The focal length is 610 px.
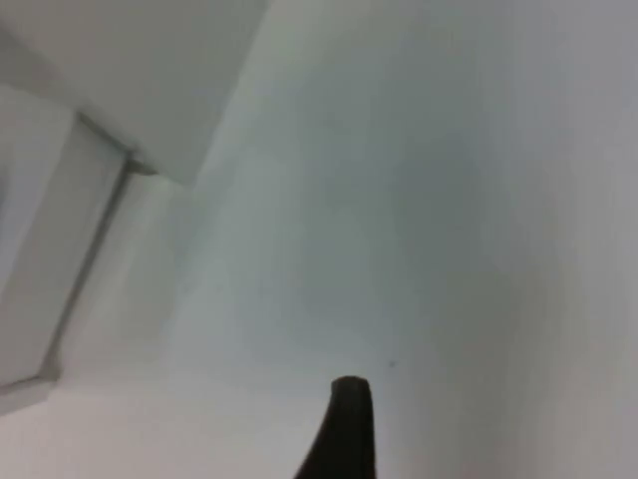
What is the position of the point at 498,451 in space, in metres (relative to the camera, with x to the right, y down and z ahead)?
(0.085, 0.092, 0.289)

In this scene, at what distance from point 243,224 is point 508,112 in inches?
5.82

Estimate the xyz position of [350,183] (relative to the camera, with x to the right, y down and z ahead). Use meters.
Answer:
(0.017, -0.038, 0.315)

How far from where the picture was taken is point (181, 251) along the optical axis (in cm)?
31.8

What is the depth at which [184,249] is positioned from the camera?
1.042ft

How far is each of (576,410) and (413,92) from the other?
0.177 meters

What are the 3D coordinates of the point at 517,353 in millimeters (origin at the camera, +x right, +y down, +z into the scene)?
(96, 47, 295)

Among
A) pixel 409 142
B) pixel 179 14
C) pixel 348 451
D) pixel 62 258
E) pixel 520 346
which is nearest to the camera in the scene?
pixel 348 451

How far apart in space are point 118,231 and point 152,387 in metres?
0.084

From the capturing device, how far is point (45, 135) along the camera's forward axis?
23.9 cm

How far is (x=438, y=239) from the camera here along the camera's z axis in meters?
0.306

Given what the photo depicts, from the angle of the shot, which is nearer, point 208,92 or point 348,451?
point 348,451

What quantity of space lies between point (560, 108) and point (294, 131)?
0.136m

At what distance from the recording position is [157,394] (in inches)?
12.10

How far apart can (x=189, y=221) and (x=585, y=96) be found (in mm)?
213

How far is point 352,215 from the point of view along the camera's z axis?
0.312 m

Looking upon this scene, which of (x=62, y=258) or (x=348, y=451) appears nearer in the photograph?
(x=348, y=451)

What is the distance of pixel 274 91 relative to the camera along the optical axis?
327mm

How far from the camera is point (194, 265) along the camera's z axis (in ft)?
1.036

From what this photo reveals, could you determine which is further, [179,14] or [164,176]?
[164,176]

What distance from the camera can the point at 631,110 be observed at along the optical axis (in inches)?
12.11

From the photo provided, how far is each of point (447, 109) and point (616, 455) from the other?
0.610 ft

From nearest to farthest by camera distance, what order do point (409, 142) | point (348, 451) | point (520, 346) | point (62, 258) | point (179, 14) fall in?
point (348, 451) → point (179, 14) → point (62, 258) → point (520, 346) → point (409, 142)
